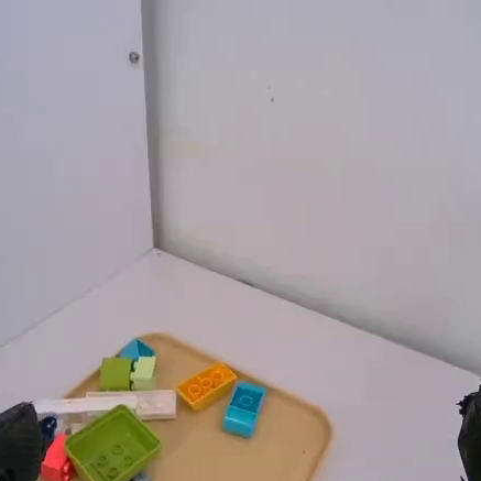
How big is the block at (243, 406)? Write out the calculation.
Actual span ≈ 5.7 cm
Edge pixels: (236, 433), (251, 384)
Span in the image = √((251 - 236)² + (433 - 384)²) = 51 px
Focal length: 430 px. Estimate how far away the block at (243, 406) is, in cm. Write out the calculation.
Distance = focal length × actual span / span in the image = 430 × 5.7 / 51 = 48.1 cm
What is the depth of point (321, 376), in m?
0.532
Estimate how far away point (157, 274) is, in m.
0.691
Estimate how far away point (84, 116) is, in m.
0.534
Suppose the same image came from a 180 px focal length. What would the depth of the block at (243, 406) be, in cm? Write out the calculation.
Distance = focal length × actual span / span in the image = 180 × 5.7 / 51 = 20.1 cm
